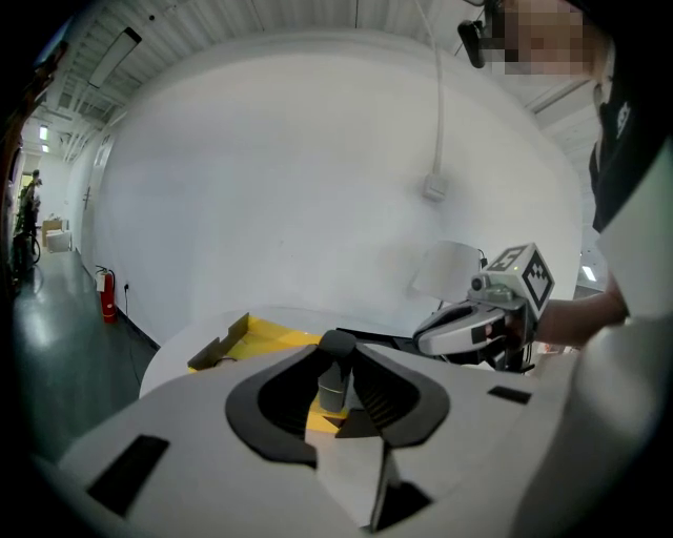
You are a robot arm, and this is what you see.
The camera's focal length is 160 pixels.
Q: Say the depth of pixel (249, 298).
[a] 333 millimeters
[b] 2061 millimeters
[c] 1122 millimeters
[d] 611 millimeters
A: [d]
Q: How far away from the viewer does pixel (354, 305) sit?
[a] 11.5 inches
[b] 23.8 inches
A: [b]
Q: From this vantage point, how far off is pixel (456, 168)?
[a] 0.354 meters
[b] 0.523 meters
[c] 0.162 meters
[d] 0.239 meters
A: [b]
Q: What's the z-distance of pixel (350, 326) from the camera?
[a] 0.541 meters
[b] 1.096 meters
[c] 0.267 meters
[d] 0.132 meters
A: [a]
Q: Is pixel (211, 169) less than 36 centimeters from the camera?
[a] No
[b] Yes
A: [a]
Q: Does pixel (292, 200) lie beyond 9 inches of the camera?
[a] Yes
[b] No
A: [a]
